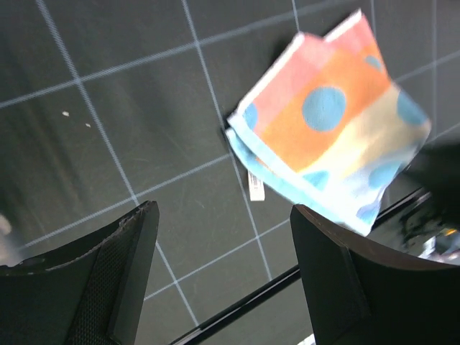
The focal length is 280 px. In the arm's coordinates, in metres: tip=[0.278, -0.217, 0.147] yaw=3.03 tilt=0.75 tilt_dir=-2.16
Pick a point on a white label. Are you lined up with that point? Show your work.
White label: at (256, 185)
Spot straight below the gripper: (169, 163)
Error right in the picture ≈ 0.094 m
Error up in the picture ≈ -0.031 m
Picture right, in the arm's axes = (cos(yaw), sin(yaw)) = (cos(3.03), sin(3.03)) = (-0.994, 0.111)
Picture up, in the arm's axes = (-sin(yaw), cos(yaw)) = (-0.111, -0.994)
Move = error right × picture right + error up × picture up = 0.094 × (-0.994, 0.111) + (-0.031) × (-0.111, -0.994) = (-0.090, 0.041) m
Goal = tip + move = (0.278, -0.217) + (-0.090, 0.041) = (0.188, -0.176) m
Distance to move = √((-0.090)² + 0.041²) = 0.099 m
Lined up (within 0.02 m)? 0.099 ≥ 0.02, so no
